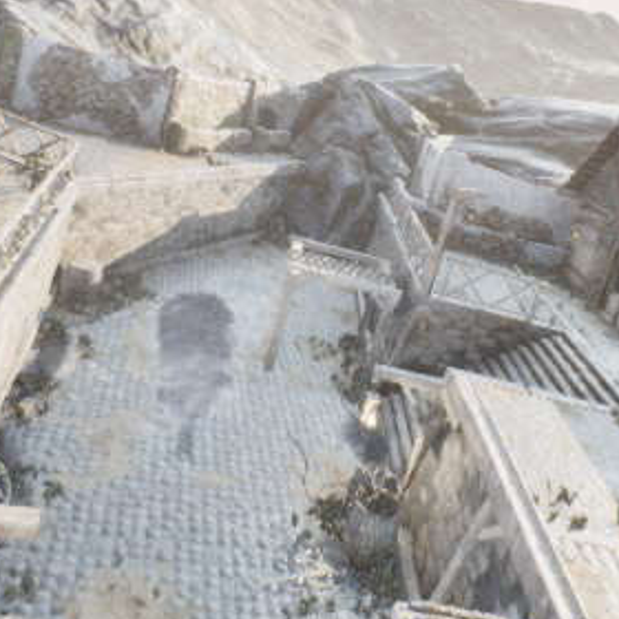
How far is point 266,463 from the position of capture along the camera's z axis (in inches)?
636

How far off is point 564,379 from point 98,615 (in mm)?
11347

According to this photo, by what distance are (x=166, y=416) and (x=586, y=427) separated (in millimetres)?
9011

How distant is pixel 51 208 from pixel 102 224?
15.9ft

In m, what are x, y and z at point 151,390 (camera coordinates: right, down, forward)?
(-3.69, 1.74, 17.68)

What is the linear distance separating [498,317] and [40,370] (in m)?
11.4

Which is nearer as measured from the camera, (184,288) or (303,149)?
(184,288)

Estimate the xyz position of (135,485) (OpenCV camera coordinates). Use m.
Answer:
(-3.22, 3.15, 14.42)

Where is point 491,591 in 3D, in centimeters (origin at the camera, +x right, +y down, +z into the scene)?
(264, 389, 1077)

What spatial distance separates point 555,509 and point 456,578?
6.63 feet

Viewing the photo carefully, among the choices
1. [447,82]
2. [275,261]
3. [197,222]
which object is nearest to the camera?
[197,222]

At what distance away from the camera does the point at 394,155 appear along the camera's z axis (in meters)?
32.9

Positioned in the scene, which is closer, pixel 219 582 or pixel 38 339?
pixel 219 582

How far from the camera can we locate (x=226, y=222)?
28.6 meters

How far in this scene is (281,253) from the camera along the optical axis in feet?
101

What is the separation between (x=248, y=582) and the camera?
42.3 feet

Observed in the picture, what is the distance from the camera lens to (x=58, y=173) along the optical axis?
16.5 metres

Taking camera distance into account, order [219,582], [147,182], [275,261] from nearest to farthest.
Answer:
[219,582], [147,182], [275,261]

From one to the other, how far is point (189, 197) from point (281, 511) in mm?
13759

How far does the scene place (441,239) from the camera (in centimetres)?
1839

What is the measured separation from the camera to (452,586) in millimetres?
11883

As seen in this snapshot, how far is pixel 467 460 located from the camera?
515 inches

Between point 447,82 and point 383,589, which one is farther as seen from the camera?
point 447,82
